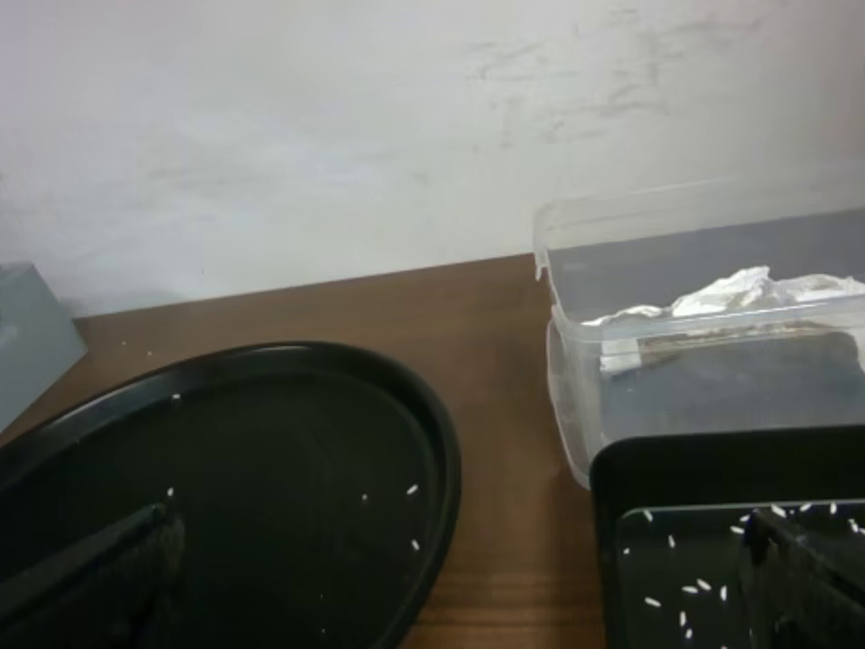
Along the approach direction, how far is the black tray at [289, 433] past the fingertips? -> About 268 mm
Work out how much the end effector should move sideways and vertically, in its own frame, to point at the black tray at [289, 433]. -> Left: 120 mm, down: 168 mm
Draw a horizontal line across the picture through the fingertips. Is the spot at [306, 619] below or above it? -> Below
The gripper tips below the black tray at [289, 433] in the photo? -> Yes
